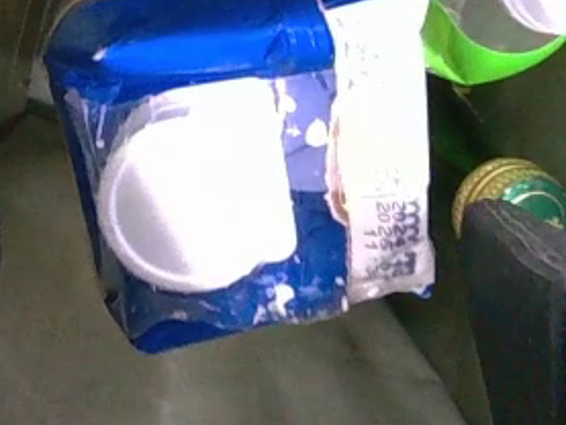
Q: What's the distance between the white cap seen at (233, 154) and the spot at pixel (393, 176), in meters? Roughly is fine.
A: Approx. 0.03 m
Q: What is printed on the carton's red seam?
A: The seam is white; it has a date printed on it.
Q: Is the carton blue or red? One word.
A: Blue
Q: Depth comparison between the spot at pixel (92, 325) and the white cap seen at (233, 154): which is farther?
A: The spot at pixel (92, 325)
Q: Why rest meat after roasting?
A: Resting lets the juices settle, so the meat stays moist when cut.
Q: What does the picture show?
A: A blue carton with a white cap and a printed date is seen close up, with a green and gold bottle cap, a bright green object and a dark finger-like shape on the right.
